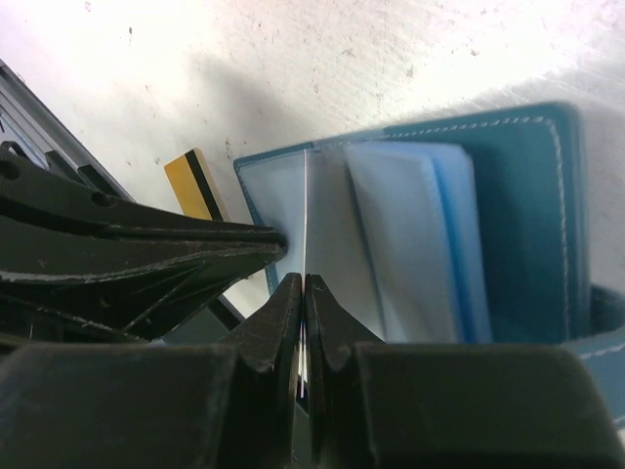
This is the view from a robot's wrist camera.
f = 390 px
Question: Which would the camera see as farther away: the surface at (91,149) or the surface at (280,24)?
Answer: the surface at (91,149)

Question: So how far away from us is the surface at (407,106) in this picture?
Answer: ~12.4 cm

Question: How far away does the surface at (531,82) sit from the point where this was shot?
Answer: ~9.8 cm

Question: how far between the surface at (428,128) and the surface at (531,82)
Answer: ~3.1 cm

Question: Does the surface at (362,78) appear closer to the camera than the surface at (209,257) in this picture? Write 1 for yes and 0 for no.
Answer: 1

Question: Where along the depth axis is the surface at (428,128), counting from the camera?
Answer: ~12.2 cm

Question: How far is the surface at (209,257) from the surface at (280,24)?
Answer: ~9.8 cm

